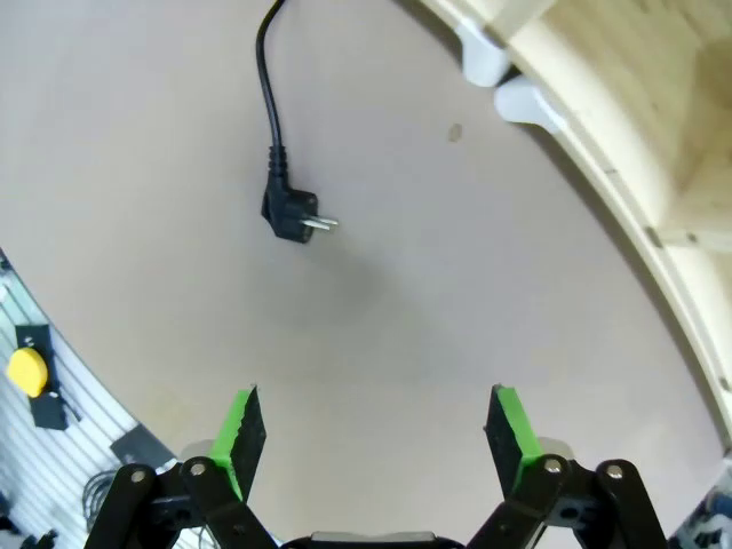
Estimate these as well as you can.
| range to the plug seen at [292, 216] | 0.276 m |
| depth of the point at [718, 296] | 0.271 m |
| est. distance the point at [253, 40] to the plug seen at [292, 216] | 0.155 m |
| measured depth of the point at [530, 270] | 0.322 m |
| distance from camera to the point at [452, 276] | 0.317 m |
